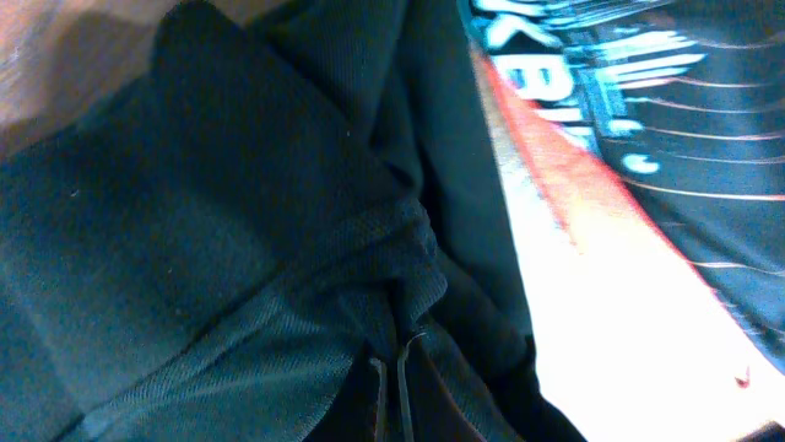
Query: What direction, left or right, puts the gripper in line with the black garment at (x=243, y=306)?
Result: For the black garment at (x=243, y=306), it's left.
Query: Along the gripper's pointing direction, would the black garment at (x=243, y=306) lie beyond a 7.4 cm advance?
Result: no
